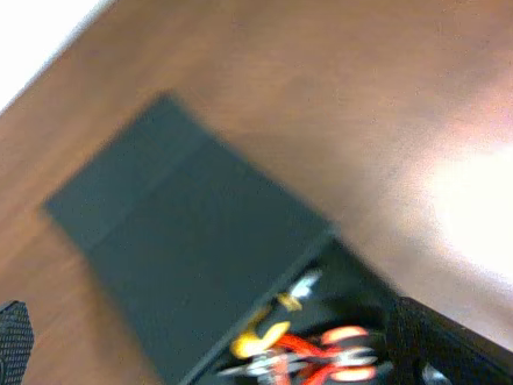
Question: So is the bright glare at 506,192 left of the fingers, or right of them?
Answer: right

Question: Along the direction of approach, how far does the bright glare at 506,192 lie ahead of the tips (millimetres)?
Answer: 284

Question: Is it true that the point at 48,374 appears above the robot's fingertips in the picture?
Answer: no

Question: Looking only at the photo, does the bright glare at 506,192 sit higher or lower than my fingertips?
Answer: higher

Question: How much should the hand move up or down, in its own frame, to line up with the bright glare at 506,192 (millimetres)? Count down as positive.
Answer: 109

